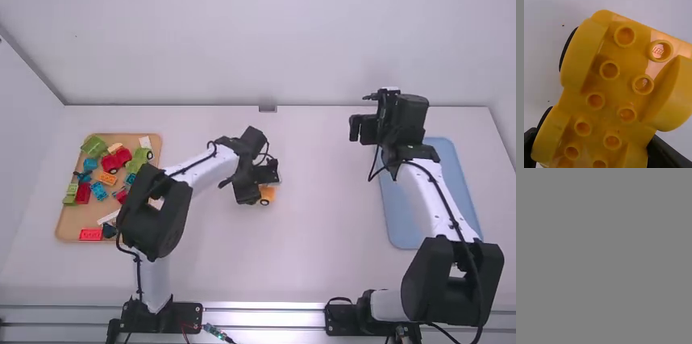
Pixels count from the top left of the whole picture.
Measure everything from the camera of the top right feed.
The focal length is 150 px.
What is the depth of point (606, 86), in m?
0.070
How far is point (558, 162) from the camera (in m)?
0.081
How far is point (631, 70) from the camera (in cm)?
6.7
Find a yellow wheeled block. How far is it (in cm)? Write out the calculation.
Pixel: (610, 92)
Edges: (561, 83), (674, 129)
Apparent size = sqrt((674 - 561)^2 + (129 - 83)^2) = 122 px
Actual size: about 5.4 cm
Distance = focal length * actual size / apparent size = 150 * 5.4 / 122 = 6.6 cm
